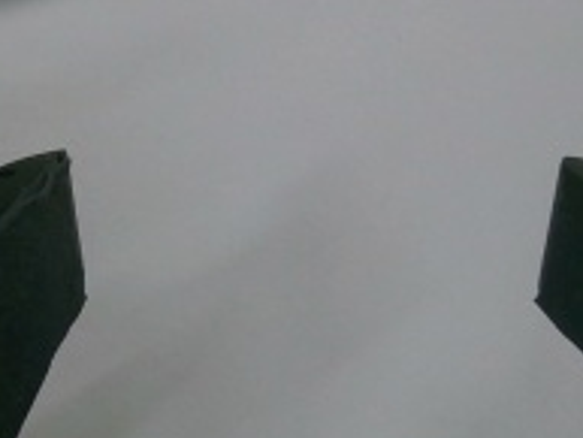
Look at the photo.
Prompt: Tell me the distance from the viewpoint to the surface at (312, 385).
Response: About 15.1 cm.

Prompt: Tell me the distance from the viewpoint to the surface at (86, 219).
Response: About 15.6 cm.

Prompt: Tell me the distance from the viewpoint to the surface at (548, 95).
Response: About 22.3 cm.

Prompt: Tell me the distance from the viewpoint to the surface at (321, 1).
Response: About 21.5 cm.

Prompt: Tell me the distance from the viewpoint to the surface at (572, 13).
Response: About 24.8 cm.

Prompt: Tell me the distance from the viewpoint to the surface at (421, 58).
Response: About 21.5 cm.

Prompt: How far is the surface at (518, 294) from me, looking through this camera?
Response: About 18.0 cm.

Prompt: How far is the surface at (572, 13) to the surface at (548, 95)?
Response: About 4.7 cm.

